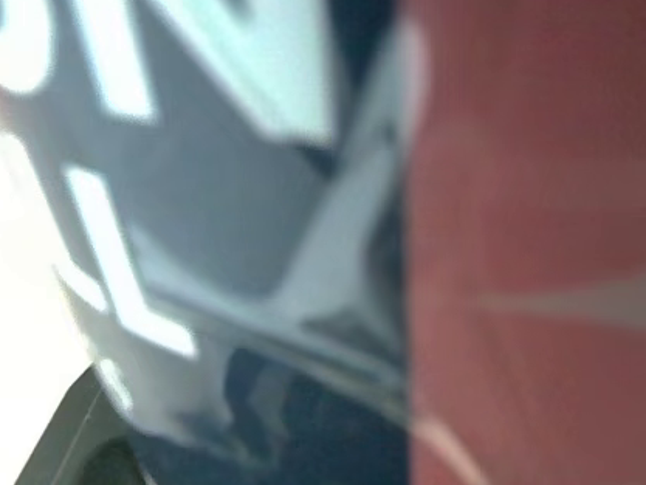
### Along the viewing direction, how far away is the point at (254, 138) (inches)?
That's 1.6 in.

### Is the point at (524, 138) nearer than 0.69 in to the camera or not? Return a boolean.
False

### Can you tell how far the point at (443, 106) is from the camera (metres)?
It's 0.035 m away.

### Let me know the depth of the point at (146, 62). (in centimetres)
3.9 cm from the camera.

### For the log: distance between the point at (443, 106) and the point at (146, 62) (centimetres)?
Best guess: 1.9 cm.

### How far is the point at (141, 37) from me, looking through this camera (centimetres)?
Close to 3.9 cm.

